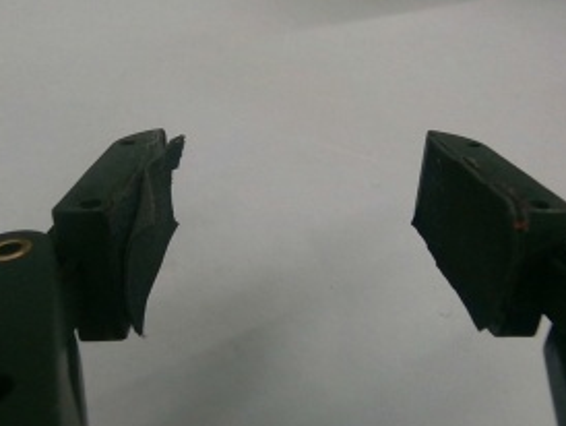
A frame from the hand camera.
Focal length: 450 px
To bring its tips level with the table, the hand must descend 5 centimeters.
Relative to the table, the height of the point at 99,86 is 0 centimeters.
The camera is 13 centimeters above the table.
